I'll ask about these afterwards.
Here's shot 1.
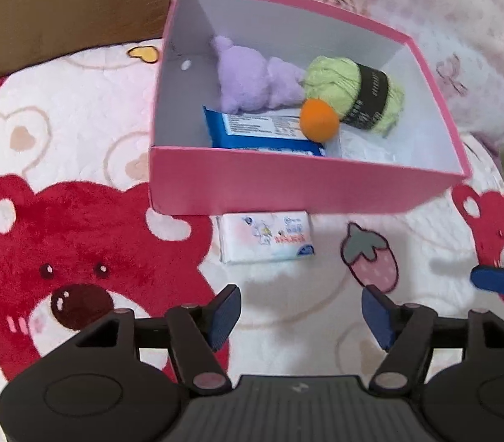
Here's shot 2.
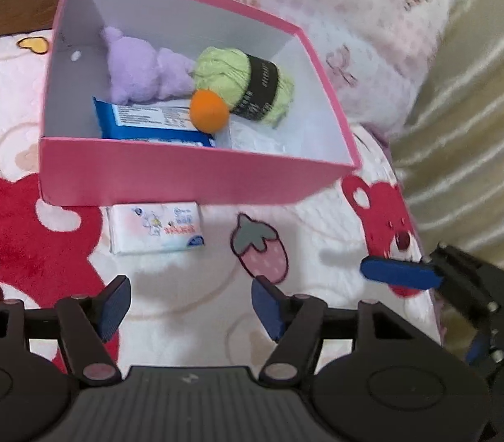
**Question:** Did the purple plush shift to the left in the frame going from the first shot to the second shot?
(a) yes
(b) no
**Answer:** a

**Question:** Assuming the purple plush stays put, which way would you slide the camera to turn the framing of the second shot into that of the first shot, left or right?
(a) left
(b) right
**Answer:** a

